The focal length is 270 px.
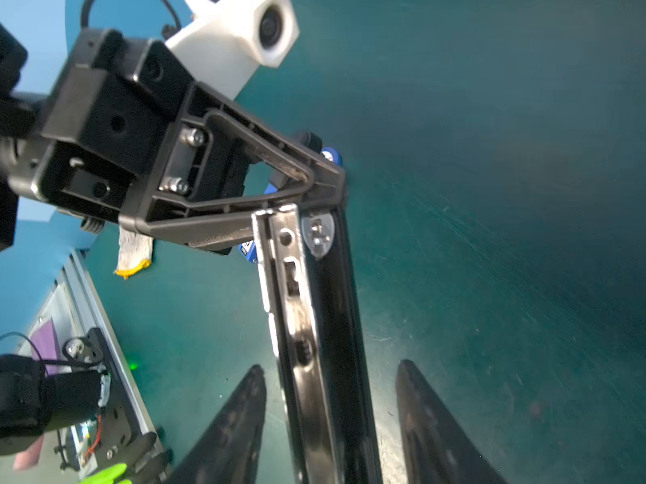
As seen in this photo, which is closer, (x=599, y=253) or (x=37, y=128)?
(x=37, y=128)

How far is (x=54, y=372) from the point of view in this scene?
0.389 meters

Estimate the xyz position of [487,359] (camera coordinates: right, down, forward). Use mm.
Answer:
(122, 81, 207)

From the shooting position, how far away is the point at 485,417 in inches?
7.87

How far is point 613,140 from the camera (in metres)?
0.195

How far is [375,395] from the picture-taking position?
0.238 meters

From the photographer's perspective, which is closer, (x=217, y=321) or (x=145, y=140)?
(x=145, y=140)

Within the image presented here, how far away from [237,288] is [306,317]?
0.268 m

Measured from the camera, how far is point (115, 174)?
0.105 metres

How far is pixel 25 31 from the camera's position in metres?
0.392

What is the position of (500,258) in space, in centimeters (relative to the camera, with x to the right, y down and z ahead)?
(14.1, 1.2, 21.5)

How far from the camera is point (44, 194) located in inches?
3.61

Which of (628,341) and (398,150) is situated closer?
(628,341)

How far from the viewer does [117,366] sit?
408 mm

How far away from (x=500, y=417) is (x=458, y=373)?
34 mm

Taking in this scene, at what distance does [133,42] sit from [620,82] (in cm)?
32.1

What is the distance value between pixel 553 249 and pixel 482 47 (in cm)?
19.5
